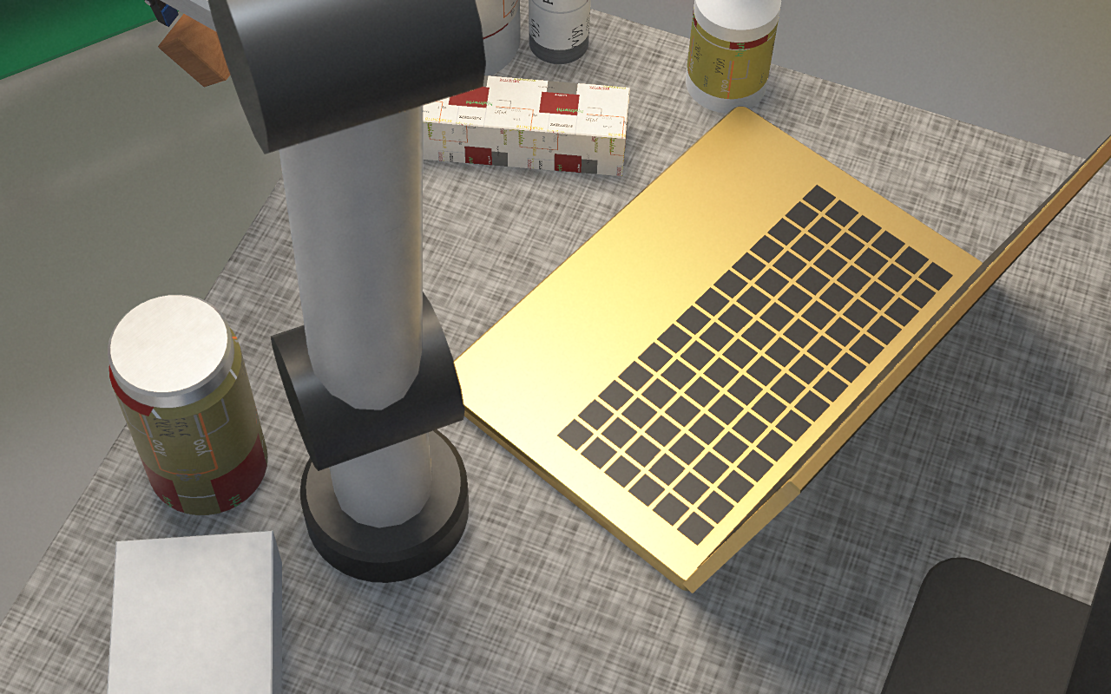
Looking at the jar at pixel (187, 403) and the laptop at pixel (724, 341), the camera sits closer to the jar.
In terms of distance to the camera, between the point at (816, 100) and the point at (82, 405) the larger belongs to the point at (82, 405).
Between the point at (61, 99) and the point at (826, 259), the one that lies farther from the camera is the point at (61, 99).
